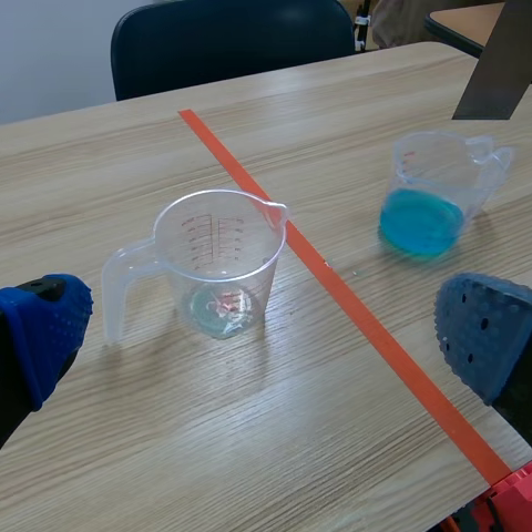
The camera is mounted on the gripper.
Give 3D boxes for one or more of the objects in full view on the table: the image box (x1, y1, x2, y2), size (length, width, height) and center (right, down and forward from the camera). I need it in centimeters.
clear plastic measuring cup: [102, 190, 288, 342]; [13.4, 8.6, 8.9]; [-5.7, 0.3, 34.2] cm

